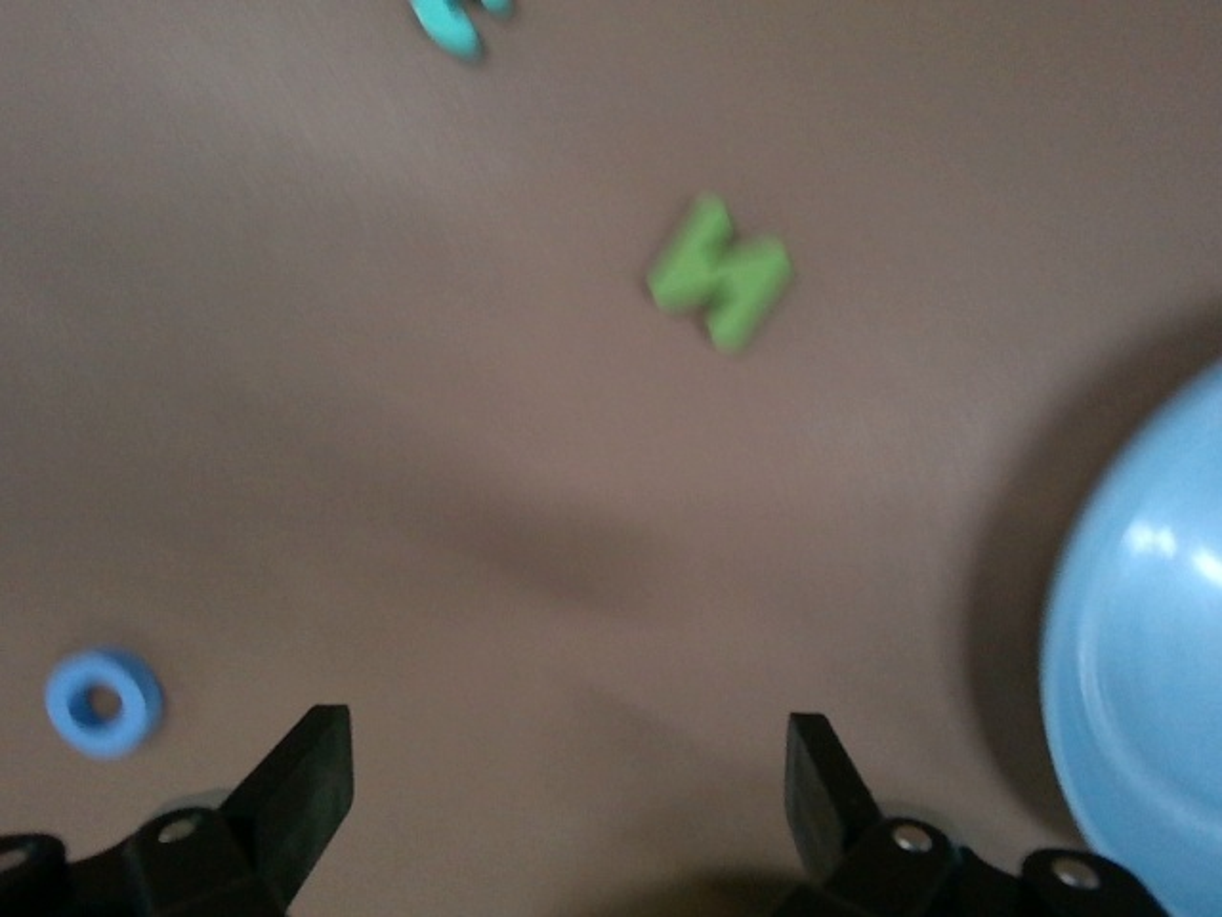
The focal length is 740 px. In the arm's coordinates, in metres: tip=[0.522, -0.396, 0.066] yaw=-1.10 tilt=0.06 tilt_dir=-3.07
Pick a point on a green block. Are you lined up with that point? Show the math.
Green block: at (718, 276)
Where the gripper would land: (589, 630)
Offset right in the picture ~ 0.041 m
Offset up in the picture ~ 0.108 m
Picture right, in the arm's axes = (cos(yaw), sin(yaw)) = (cos(-1.10), sin(-1.10)) = (0.454, -0.891)
Picture up, in the arm's axes = (-sin(yaw), cos(yaw)) = (0.891, 0.454)
Move = offset right * picture right + offset up * picture up = 0.041 * (0.454, -0.891) + 0.108 * (0.891, 0.454) = (0.115, 0.013) m
New position = tip + move = (0.522, -0.396) + (0.115, 0.013) = (0.637, -0.383) m
Distance to move = sqrt(0.115**2 + 0.013**2) = 0.116 m
Lined up (within 0.02 m)? 0.116 >= 0.02, so no
